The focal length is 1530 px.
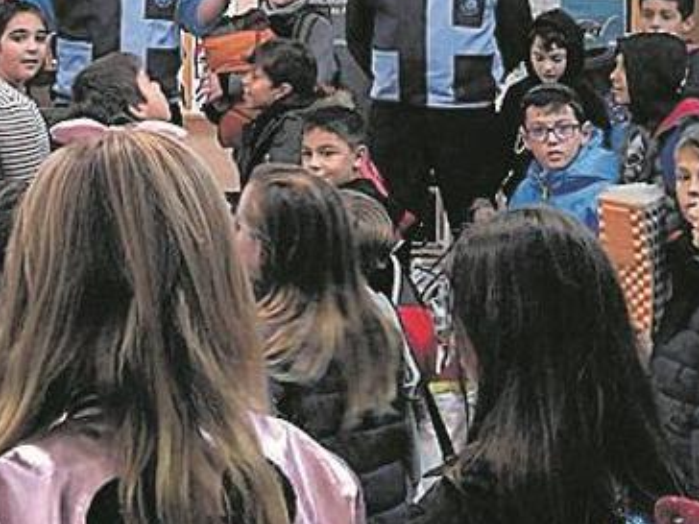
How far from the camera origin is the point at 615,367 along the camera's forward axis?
191cm

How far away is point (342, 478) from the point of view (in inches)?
58.8

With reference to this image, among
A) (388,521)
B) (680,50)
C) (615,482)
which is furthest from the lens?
(680,50)

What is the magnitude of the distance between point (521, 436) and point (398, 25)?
12.1 ft

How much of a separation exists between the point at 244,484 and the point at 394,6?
416 centimetres

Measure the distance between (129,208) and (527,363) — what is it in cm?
69

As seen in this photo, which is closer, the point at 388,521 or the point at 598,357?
the point at 598,357

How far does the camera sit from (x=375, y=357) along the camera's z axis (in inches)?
92.2

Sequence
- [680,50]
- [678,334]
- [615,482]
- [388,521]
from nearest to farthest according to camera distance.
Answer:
[615,482] < [388,521] < [678,334] < [680,50]

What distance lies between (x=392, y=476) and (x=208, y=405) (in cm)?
98

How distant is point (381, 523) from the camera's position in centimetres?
230

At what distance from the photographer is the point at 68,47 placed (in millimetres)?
5005

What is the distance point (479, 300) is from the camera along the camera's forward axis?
1.93m

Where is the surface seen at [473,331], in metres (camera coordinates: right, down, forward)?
(0.15, 0.09, 1.93)

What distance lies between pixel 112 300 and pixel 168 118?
9.57 ft

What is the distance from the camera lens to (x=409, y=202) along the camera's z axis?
17.6 feet

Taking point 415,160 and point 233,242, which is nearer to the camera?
point 233,242

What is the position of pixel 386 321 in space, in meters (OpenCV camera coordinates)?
(0.06, 0.09, 2.40)

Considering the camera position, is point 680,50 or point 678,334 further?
point 680,50

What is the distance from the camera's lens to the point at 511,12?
17.8 feet

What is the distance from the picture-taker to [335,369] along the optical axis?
231 cm

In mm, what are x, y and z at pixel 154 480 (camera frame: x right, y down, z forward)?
(-169, 190, 1327)

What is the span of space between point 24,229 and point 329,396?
3.17 feet
